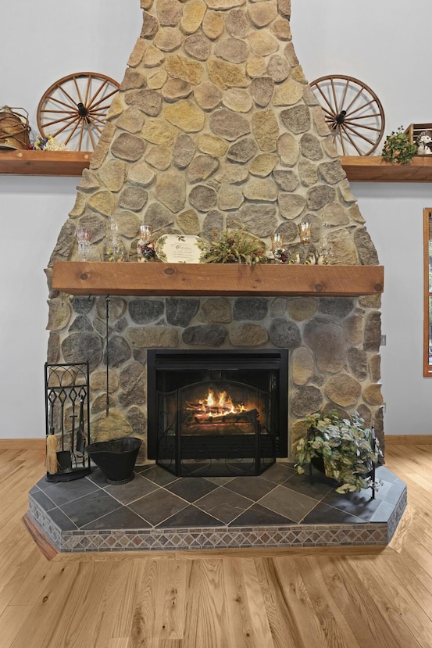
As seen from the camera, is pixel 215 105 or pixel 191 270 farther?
pixel 215 105

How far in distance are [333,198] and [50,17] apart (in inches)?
112

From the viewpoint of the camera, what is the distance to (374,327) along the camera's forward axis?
273cm

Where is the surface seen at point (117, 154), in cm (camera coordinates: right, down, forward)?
(-66, -113, 255)

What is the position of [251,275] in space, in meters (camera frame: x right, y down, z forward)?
(0.20, -0.28, 2.22)

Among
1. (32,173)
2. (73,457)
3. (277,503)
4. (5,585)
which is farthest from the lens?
(32,173)

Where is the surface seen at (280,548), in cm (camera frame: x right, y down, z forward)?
(32, 112, 191)

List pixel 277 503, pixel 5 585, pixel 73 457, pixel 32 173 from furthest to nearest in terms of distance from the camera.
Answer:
pixel 32 173
pixel 73 457
pixel 277 503
pixel 5 585

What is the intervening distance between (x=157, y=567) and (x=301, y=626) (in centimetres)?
68

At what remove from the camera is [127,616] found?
1464 mm

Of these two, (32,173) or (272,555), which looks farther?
(32,173)

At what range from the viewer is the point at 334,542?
1924mm

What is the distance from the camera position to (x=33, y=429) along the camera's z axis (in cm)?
328

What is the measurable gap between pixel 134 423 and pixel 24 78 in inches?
118

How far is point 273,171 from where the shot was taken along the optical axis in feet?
8.66

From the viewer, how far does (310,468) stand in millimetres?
2362

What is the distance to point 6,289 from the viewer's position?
10.7ft

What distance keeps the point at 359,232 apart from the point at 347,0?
2.32m

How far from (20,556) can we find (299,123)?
120 inches

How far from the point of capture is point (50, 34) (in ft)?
10.6

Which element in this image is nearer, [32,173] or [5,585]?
[5,585]

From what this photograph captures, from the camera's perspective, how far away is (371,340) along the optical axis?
272 centimetres

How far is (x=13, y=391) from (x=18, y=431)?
0.36 meters
